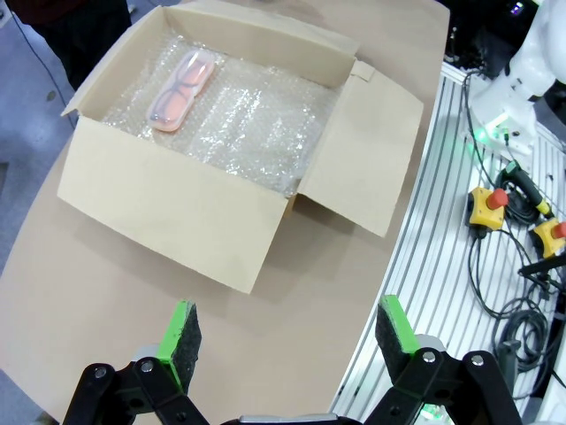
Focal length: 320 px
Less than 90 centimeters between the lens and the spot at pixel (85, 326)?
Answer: yep
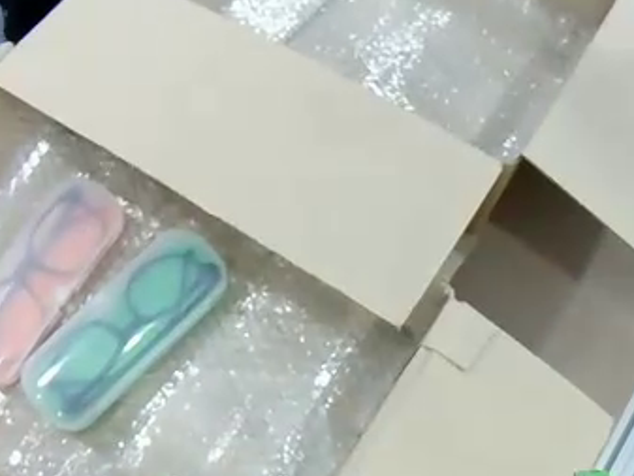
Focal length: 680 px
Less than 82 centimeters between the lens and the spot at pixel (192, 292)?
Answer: yep
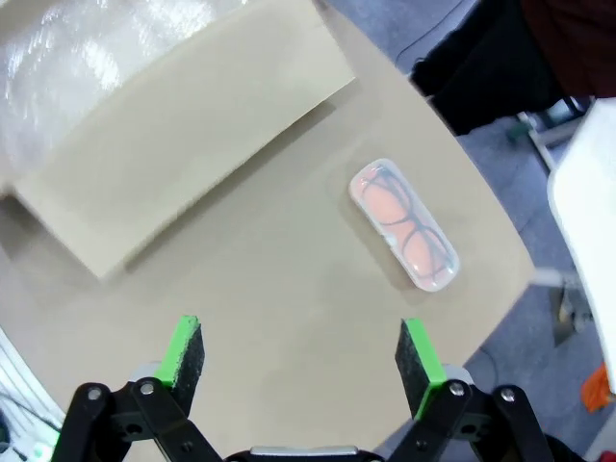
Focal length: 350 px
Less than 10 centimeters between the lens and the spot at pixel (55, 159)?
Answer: nope
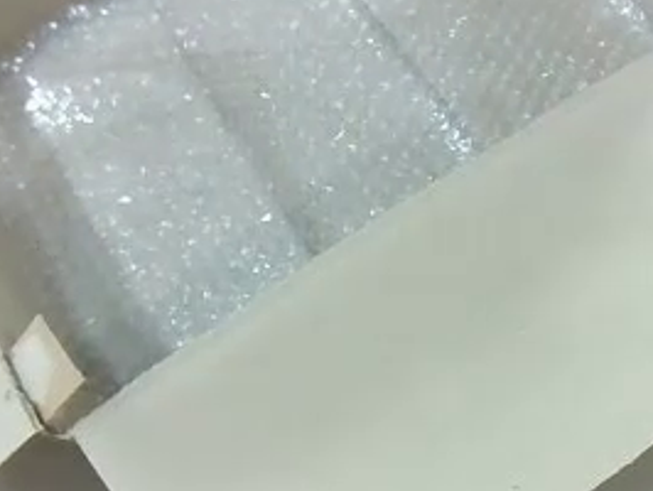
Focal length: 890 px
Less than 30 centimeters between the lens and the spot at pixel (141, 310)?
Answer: nope
